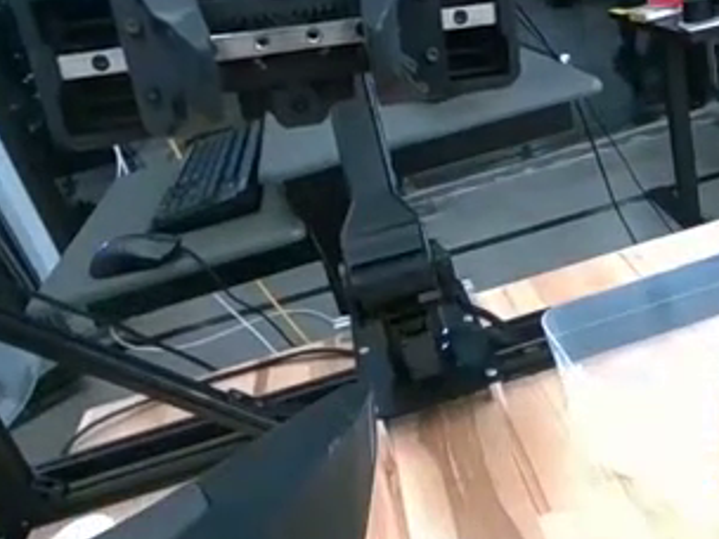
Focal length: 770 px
Is the spot at [301, 443] more distant from the camera than 60 millimeters? yep
Is the spot at [67, 478] more distant from the camera than 500 millimeters? yep
Is the spot at [613, 121] more distant from the camera than 3000 millimeters? yep
